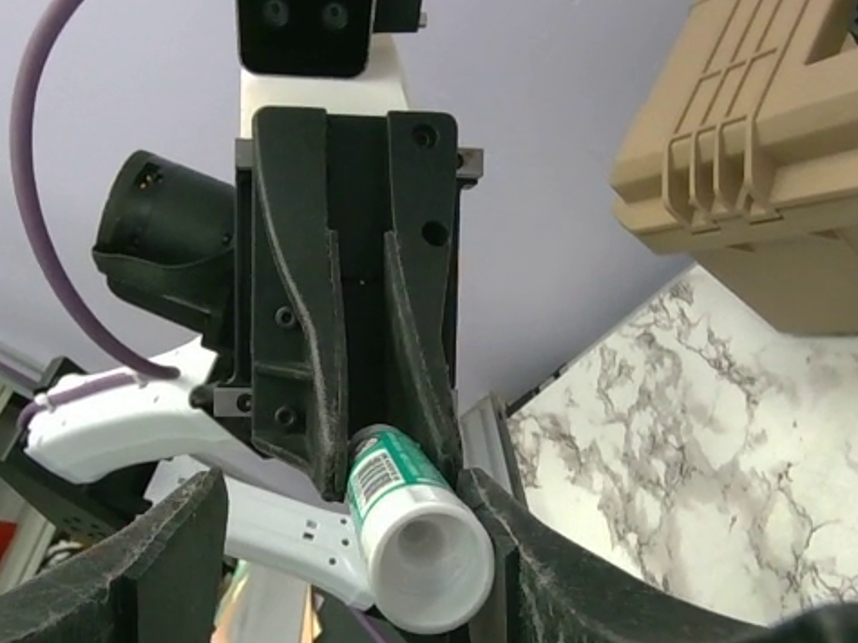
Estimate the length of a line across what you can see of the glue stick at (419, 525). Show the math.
Actual size ≈ 1.9 cm
Edges: (358, 543), (472, 511)
Size in the image = √((472 - 358)² + (543 - 511)²) = 118 px
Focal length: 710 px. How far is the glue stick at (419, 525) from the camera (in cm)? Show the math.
Depth = focal length · actual size / size in the image = 710 · 1.9 / 118 = 11.4 cm
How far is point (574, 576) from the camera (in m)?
0.09
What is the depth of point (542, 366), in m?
0.82
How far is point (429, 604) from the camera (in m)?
0.11
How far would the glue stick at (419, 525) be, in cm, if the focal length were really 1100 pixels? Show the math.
Depth = focal length · actual size / size in the image = 1100 · 1.9 / 118 = 17.7 cm
